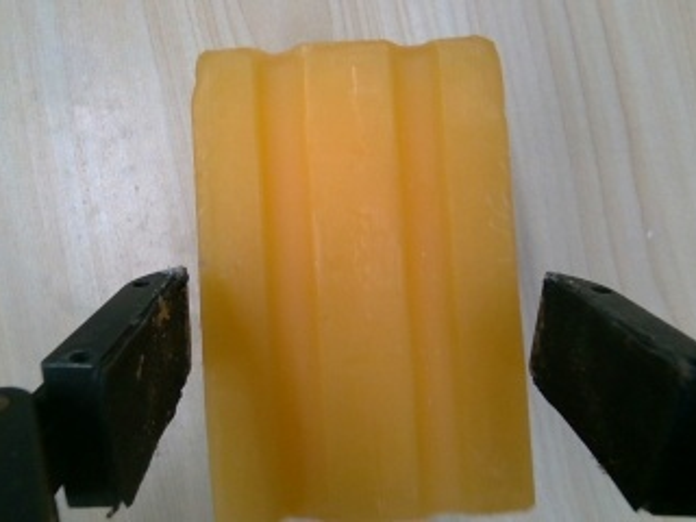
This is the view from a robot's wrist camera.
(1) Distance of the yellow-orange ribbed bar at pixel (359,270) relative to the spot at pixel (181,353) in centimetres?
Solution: About 4.1 centimetres
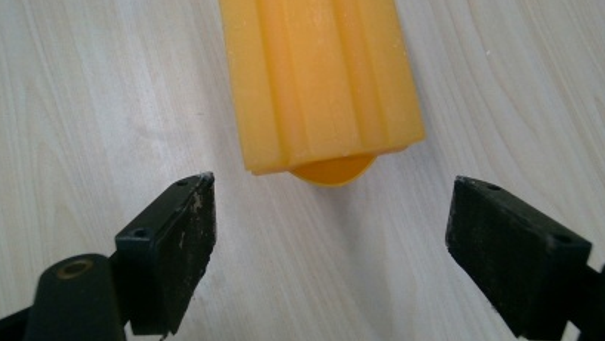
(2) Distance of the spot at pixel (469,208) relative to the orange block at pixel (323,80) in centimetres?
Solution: About 7.0 centimetres
